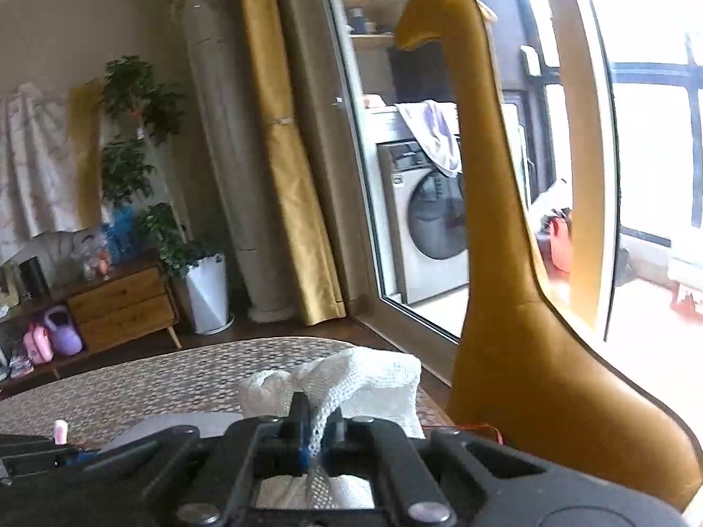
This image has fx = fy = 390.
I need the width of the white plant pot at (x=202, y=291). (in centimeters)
24.3 cm.
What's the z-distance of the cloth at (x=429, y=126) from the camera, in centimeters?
164.6 cm.
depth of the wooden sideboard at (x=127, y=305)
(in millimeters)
1718 mm.
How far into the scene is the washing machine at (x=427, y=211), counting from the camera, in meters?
1.770 m.
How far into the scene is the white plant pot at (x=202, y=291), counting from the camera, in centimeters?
185.0 cm.
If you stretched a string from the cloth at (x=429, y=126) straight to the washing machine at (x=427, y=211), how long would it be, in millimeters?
417 mm.
